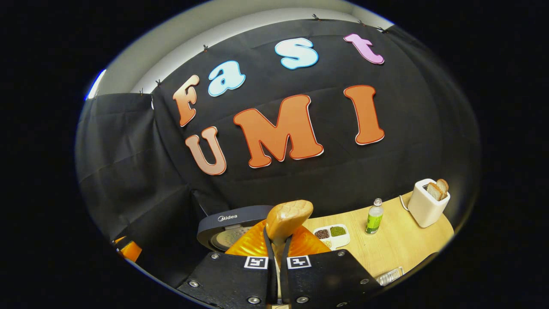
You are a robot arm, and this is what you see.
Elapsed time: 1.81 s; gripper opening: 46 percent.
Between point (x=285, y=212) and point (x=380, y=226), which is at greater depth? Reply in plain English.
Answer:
When point (x=285, y=212) and point (x=380, y=226) are compared by camera distance, the farther is point (x=380, y=226).
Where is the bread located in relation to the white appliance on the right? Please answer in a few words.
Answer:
In the top of the toaster
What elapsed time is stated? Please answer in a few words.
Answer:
1.81 s
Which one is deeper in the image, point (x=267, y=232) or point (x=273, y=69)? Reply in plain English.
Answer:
When point (x=273, y=69) and point (x=267, y=232) are compared by camera distance, the farther is point (x=273, y=69).
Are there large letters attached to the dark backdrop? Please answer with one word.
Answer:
Yes
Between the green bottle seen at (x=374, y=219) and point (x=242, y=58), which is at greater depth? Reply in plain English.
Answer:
Between the green bottle seen at (x=374, y=219) and point (x=242, y=58), the more distant from the lens is point (x=242, y=58).
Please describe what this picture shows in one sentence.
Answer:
A fisheye view shows a gripper with orange fingers holding a light brown object in front of a table with a toaster and a small bottle, while colourful letters spelling "Fast UMI" hang on a black backdrop.
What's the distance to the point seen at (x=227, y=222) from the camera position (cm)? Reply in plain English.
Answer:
The depth at the point seen at (x=227, y=222) is 20.0 centimetres.
